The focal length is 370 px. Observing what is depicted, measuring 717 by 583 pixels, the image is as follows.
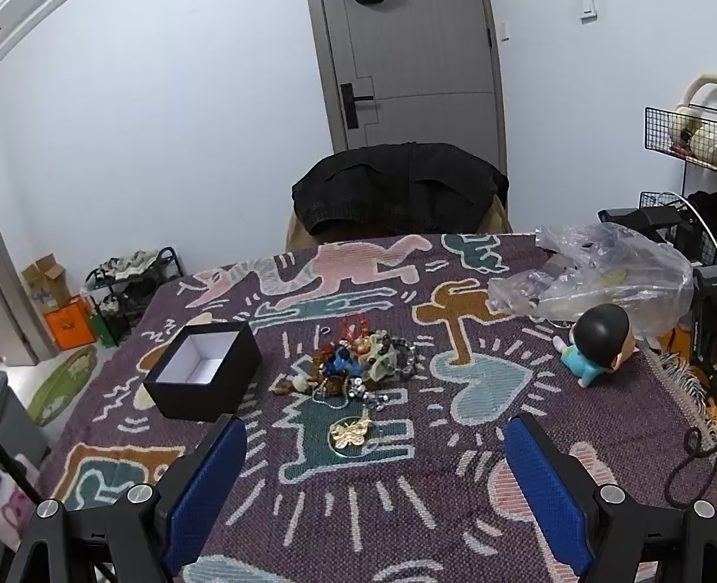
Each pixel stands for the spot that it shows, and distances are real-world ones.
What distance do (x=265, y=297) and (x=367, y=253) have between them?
19.3 centimetres

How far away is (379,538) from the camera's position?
0.233 m

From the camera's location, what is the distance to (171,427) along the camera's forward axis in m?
0.373

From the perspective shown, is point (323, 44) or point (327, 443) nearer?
point (327, 443)

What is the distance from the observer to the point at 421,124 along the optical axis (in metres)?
1.683

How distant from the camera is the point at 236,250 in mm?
1994

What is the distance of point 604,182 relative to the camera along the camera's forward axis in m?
0.932

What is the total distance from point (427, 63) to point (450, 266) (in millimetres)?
1440

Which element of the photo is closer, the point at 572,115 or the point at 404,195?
the point at 404,195

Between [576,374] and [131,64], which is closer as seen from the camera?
[576,374]

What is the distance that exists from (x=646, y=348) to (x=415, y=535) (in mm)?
346

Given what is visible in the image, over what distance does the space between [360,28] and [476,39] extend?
57.4cm

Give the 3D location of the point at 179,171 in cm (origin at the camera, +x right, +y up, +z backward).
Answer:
(-97.4, 66.7, -175.0)

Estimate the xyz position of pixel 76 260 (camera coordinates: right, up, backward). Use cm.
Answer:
(-194.5, 25.4, -195.6)

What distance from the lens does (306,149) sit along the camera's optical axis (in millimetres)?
1741

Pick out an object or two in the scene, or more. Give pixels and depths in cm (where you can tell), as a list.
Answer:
- small doll (595, 348): 29.1 cm
- dark jacket (398, 190): 81.7 cm
- clear plastic bag (605, 273)

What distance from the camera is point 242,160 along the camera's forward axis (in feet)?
5.752

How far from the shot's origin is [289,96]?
1.604 m
